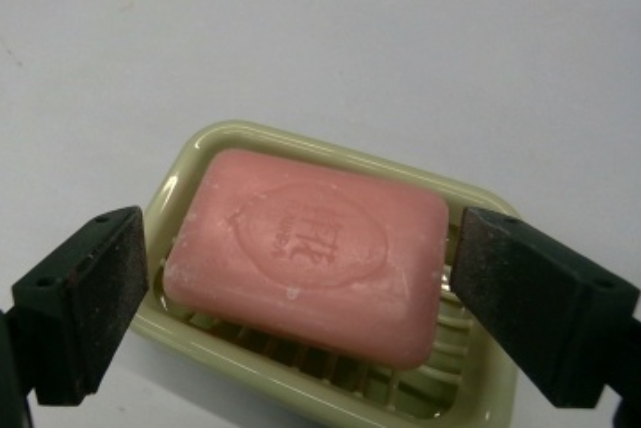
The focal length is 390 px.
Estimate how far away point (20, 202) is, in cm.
17.9
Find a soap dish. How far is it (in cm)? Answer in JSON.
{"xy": [346, 391], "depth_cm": 10.7}
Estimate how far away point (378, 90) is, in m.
0.19
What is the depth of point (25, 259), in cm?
16.5
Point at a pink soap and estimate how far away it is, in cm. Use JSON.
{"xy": [307, 254], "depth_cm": 11.0}
